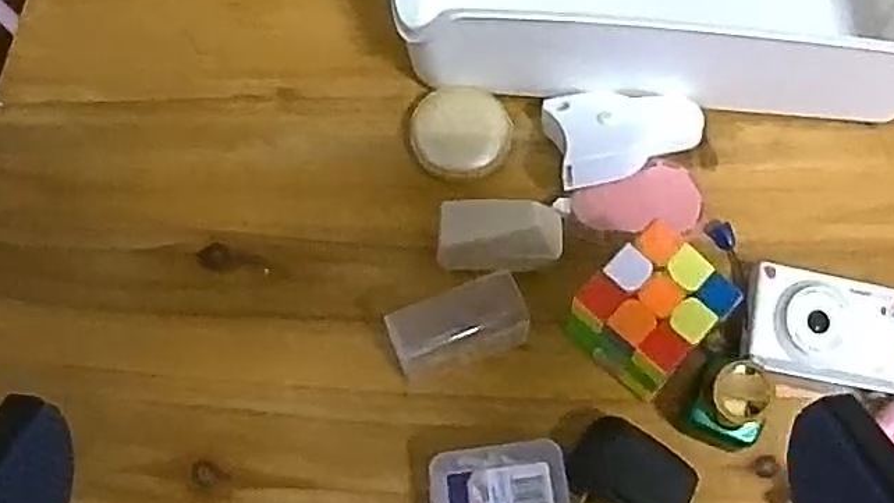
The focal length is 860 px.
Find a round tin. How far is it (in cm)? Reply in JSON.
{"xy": [458, 130], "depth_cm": 45.3}
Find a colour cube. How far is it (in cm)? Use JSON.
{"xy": [653, 308], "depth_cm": 36.1}
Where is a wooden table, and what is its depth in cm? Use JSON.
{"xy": [198, 120], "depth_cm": 48.1}
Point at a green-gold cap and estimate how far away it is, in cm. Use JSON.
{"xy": [737, 401], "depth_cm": 35.4}
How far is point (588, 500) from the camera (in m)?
0.373
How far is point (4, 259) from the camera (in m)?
0.444
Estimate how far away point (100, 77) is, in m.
0.498
